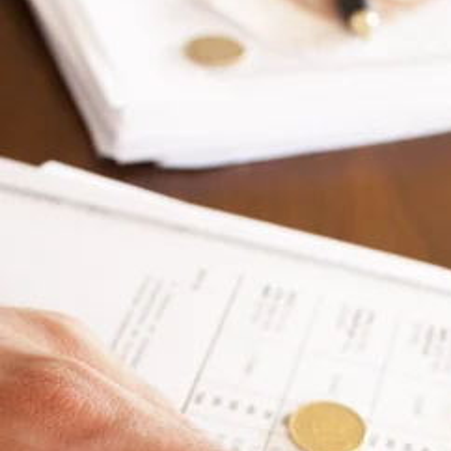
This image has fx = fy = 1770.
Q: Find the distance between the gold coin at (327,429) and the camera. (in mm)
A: Roughly 469 mm
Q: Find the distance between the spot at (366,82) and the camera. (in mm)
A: Roughly 598 mm
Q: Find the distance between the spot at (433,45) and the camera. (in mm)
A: Roughly 630 mm
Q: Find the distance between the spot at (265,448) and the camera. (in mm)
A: Roughly 462 mm
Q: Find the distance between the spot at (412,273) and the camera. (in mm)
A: Roughly 529 mm
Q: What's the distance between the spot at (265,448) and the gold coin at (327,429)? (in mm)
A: Roughly 18 mm
